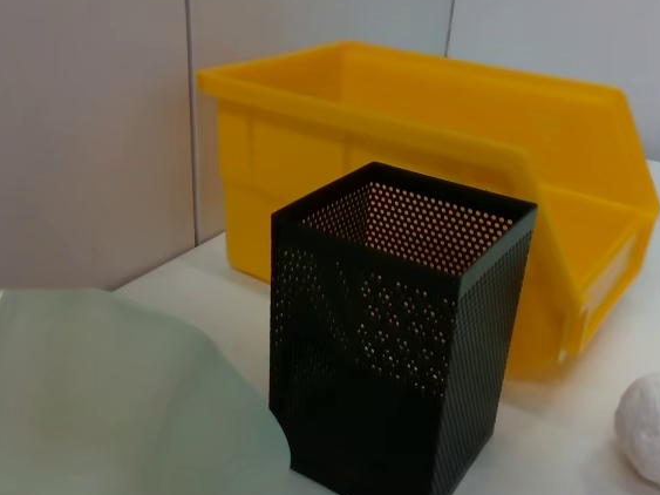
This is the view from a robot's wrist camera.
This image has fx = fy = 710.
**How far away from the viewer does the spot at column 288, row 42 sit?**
48.2 cm

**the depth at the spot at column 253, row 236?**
40.3 cm

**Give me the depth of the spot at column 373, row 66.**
45.9 cm

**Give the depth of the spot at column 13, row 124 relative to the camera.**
31.7 cm

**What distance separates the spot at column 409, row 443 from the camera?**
24.6 cm

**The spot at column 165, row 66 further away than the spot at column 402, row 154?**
yes

